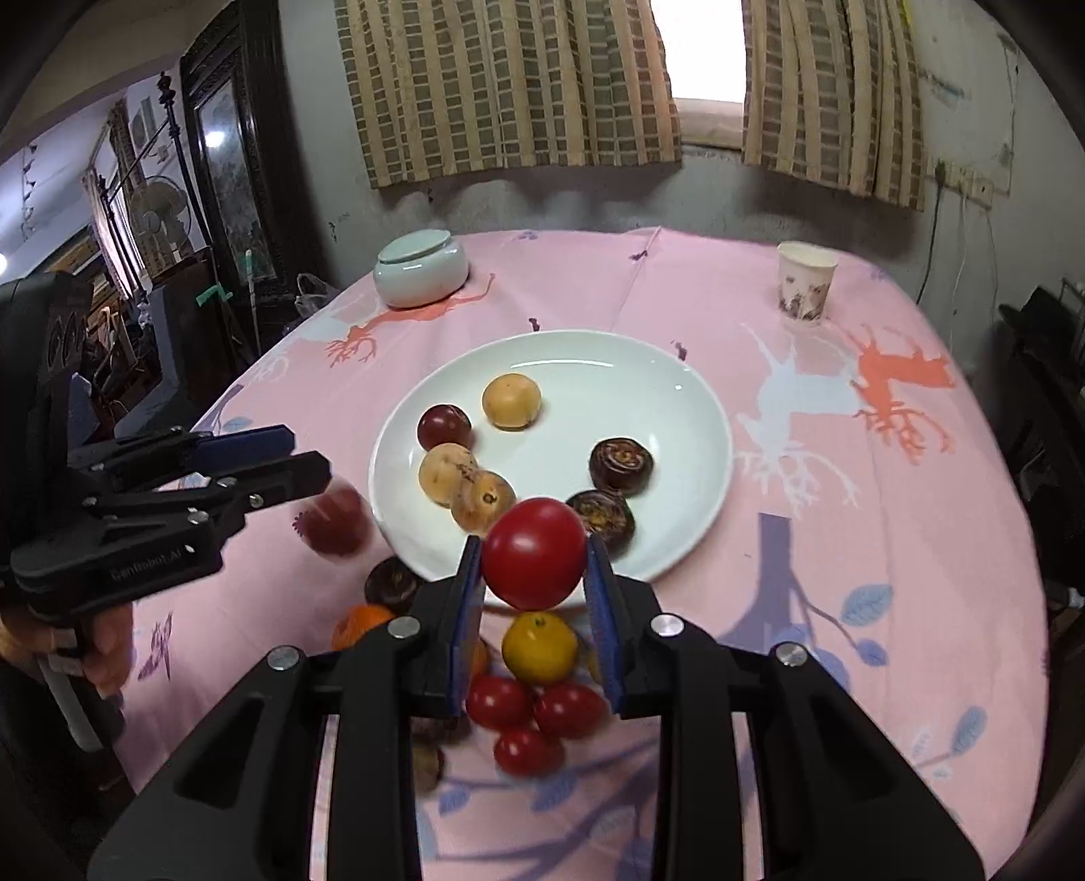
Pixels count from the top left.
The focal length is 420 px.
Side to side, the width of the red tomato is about 28 millimeters.
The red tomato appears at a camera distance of 105 millimeters.
